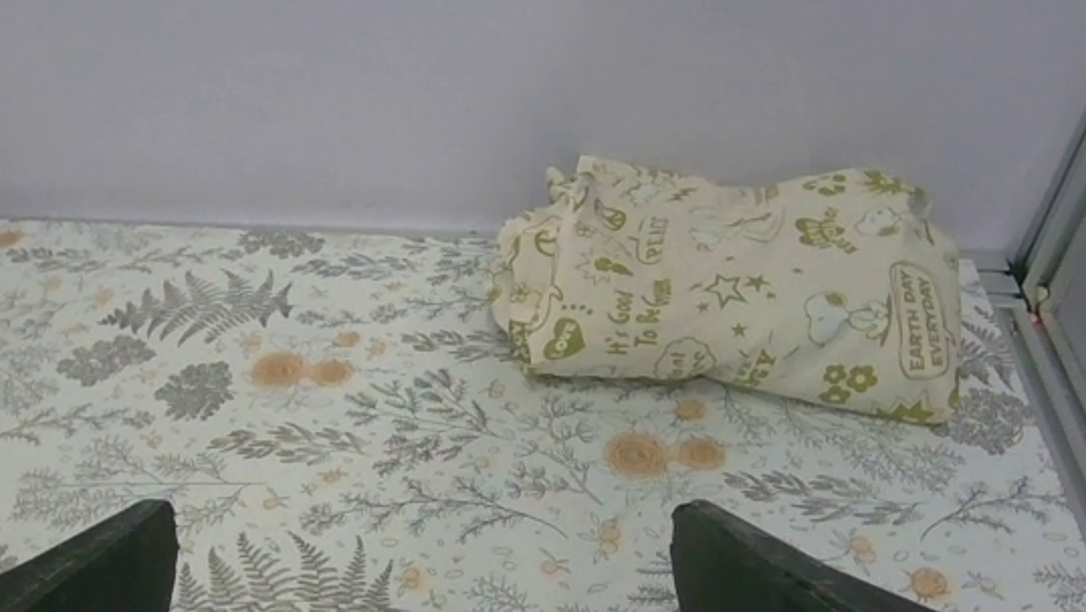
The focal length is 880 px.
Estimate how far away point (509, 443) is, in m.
0.570
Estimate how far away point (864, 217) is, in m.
0.581
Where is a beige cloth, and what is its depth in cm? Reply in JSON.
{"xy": [778, 287], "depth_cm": 54.3}
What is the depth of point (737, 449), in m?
0.549
